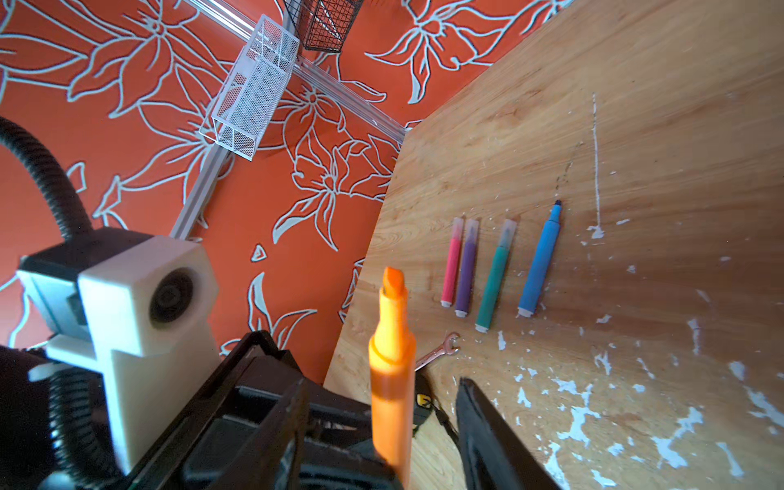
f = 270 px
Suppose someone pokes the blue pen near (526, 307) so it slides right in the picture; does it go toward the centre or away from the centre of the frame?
away from the centre
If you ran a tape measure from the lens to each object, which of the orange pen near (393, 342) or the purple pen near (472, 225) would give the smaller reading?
the orange pen
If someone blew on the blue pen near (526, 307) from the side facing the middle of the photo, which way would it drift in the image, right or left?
right
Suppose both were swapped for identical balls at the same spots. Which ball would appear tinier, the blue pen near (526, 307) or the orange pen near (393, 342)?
the blue pen
